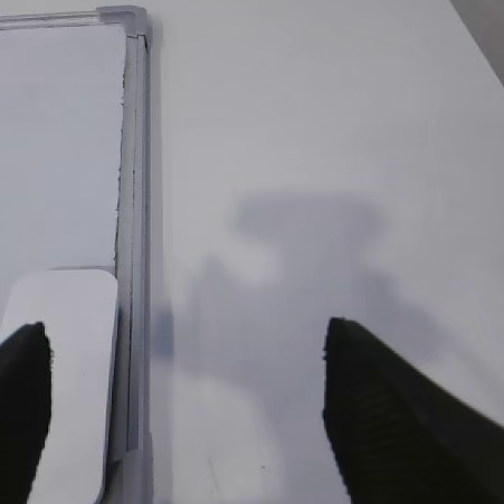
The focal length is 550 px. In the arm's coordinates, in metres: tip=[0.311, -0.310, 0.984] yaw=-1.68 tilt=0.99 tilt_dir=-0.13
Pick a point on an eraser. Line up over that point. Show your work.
Eraser: pixel (70, 351)
Spot straight below the gripper: (165, 492)
Offset right in the picture ≈ -0.050 m
Offset up in the picture ≈ 0.062 m
Picture right, in the arm's axes = (cos(yaw), sin(yaw)) = (cos(-1.68), sin(-1.68)) = (-0.109, -0.994)
Picture up, in the arm's axes = (-sin(yaw), cos(yaw)) = (0.994, -0.109)
Move = offset right × picture right + offset up × picture up = -0.050 × (-0.109, -0.994) + 0.062 × (0.994, -0.109) = (0.067, 0.043) m
Goal = tip + move = (0.311, -0.310) + (0.067, 0.043) = (0.378, -0.267) m
Distance to move = √(0.067² + 0.043²) = 0.080 m
Lined up before the move (within 0.02 m)? 0.080 ≥ 0.02, so no
